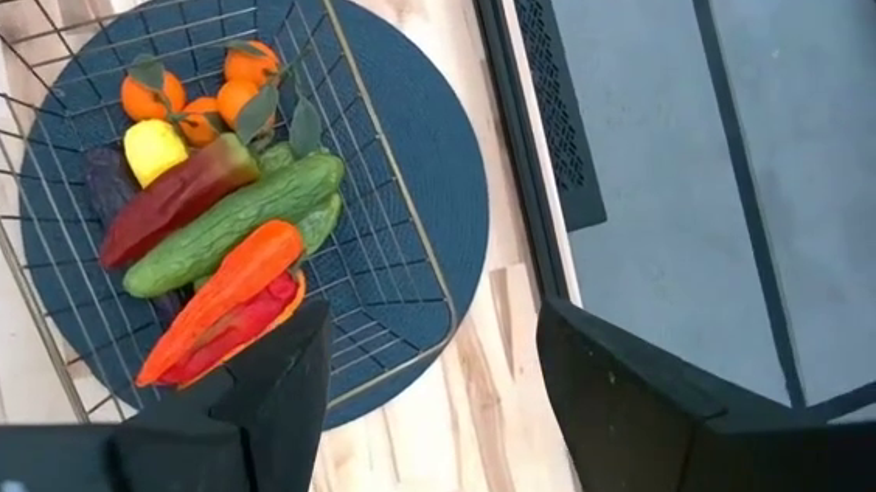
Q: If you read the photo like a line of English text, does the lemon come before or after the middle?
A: Before.
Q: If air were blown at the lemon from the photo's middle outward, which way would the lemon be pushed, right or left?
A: Left.
